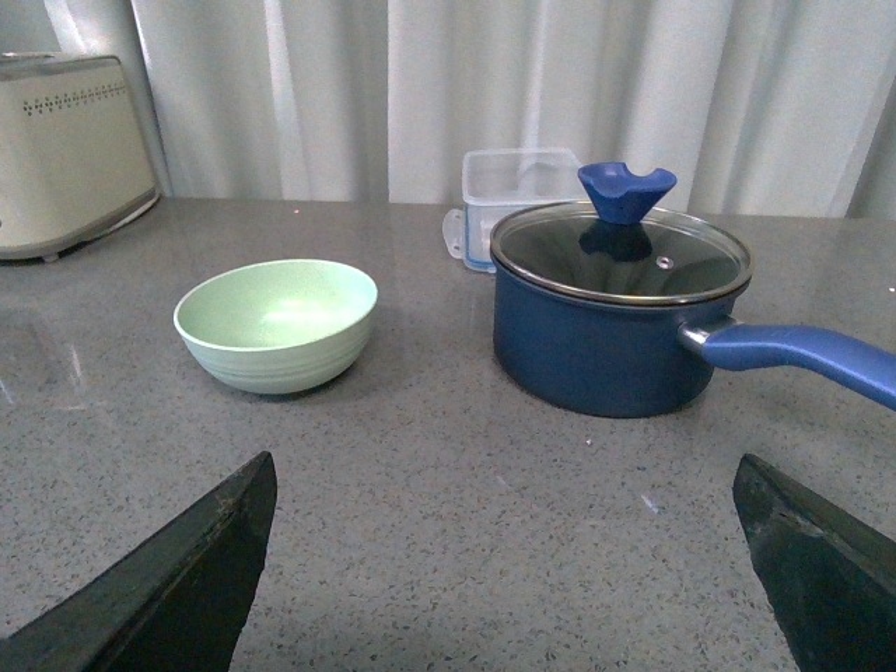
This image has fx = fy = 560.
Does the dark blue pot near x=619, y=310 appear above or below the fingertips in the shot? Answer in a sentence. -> The dark blue pot near x=619, y=310 appears above the fingertips in the shot.
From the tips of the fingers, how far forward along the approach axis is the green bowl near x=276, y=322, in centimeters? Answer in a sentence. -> Moving straight along its axis, the tool tip reaches the level of the green bowl near x=276, y=322 after 31 cm.
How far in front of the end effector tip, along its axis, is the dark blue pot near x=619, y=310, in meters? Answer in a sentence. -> Looking down the gripper's axis, the fingertips are behind the dark blue pot near x=619, y=310 by 0.20 m.
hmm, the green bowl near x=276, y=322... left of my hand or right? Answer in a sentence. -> From the hand's current position, the green bowl near x=276, y=322 is to the left.
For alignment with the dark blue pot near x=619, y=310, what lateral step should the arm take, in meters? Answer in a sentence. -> Taken left-right from the claw, the dark blue pot near x=619, y=310 is located 0.09 m to the right.
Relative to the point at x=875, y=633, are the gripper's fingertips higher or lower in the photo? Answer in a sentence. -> The gripper's fingertips are higher in the photo.
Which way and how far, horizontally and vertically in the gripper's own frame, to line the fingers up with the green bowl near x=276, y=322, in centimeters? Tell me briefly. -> You'd move 14 cm to the left and 14 cm down.
